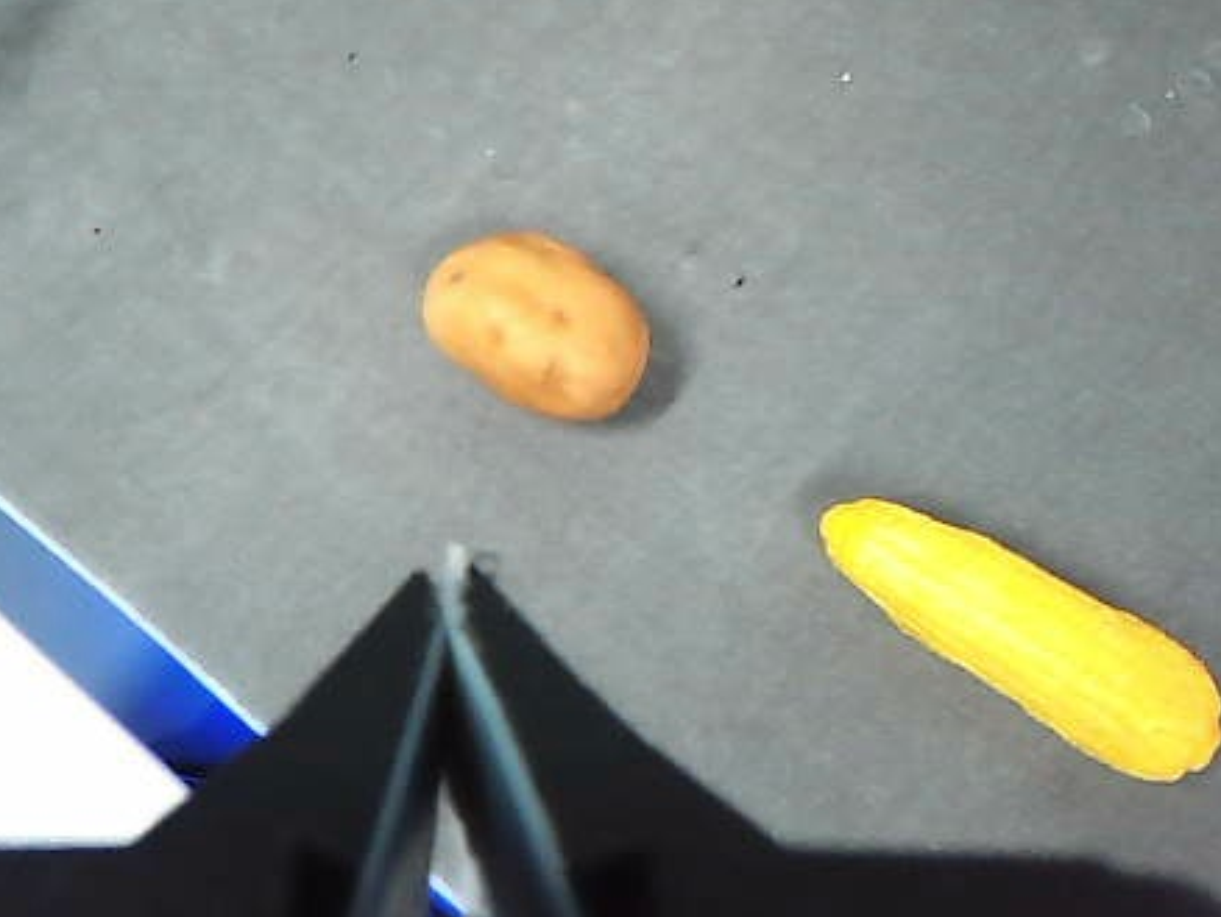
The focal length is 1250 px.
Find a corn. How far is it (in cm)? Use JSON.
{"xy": [1024, 634], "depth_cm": 40.0}
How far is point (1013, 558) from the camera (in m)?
0.418
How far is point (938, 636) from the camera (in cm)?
41.7
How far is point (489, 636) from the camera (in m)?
0.112
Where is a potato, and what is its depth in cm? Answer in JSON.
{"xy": [536, 330], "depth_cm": 45.9}
